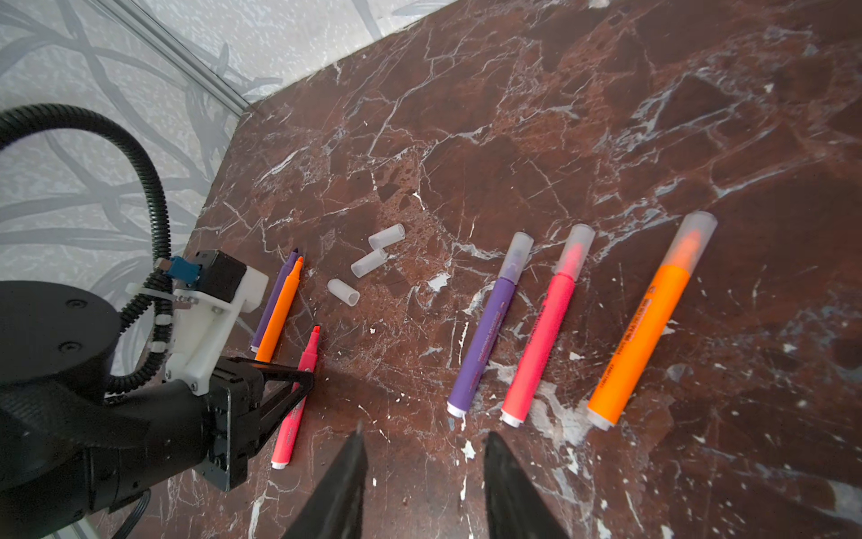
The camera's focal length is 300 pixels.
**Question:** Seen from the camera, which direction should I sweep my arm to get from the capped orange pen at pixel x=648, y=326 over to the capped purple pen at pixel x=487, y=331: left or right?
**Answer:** Left.

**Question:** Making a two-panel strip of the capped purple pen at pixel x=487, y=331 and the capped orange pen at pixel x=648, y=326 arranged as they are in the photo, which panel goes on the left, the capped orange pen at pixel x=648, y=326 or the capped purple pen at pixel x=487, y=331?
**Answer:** The capped purple pen.

